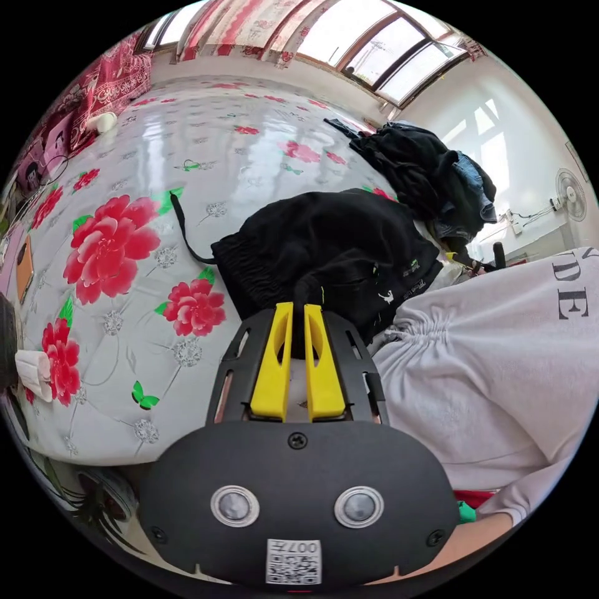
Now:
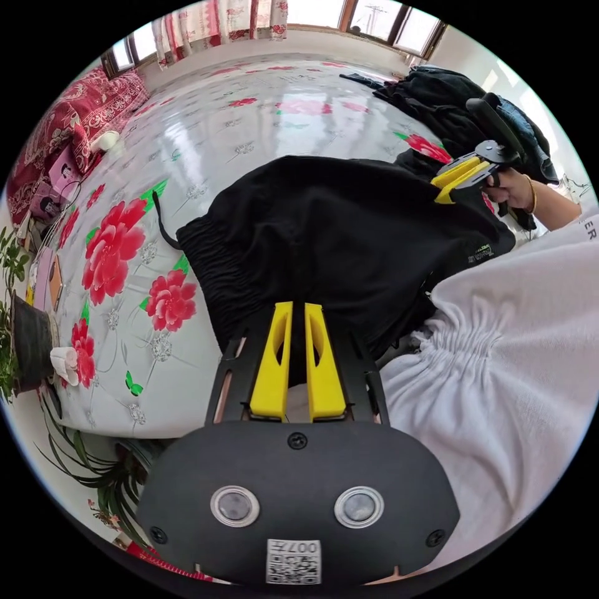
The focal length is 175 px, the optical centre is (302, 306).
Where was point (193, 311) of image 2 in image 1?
[223, 318]
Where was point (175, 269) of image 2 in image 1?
[200, 278]
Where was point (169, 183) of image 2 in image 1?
[185, 192]
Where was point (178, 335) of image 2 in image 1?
[209, 339]
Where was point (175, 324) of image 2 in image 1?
[203, 329]
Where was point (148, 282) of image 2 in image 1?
[166, 287]
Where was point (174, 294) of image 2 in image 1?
[200, 301]
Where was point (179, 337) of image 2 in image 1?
[210, 342]
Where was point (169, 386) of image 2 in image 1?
[196, 391]
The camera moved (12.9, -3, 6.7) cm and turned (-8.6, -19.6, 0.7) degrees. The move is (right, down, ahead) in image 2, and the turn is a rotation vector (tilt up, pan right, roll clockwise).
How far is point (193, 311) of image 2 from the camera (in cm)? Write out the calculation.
Match in image 1: (223, 318)
Lens distortion: too large to triangulate
Depth by eye ≈ 22.7 cm
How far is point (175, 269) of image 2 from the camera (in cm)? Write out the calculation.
Match in image 1: (200, 278)
Lens distortion: too large to triangulate
Depth by eye ≈ 23.7 cm
